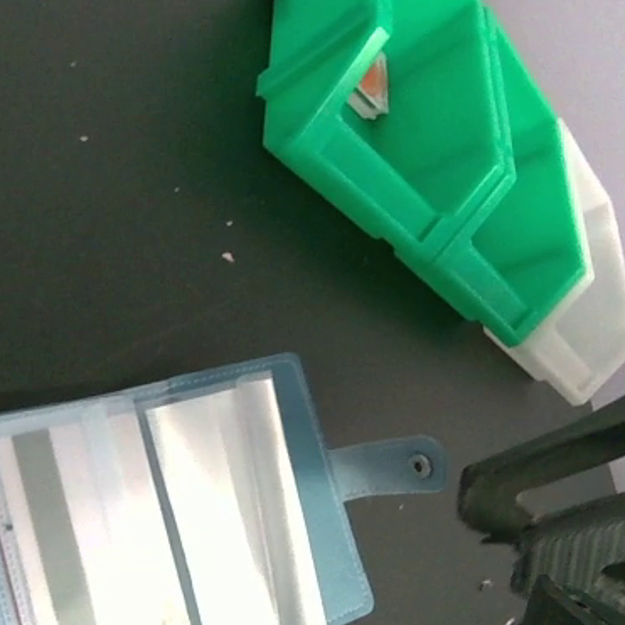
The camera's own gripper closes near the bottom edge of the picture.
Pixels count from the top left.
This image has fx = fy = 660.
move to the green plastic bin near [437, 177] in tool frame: right: 120 mm / up: 19 mm / forward: 319 mm
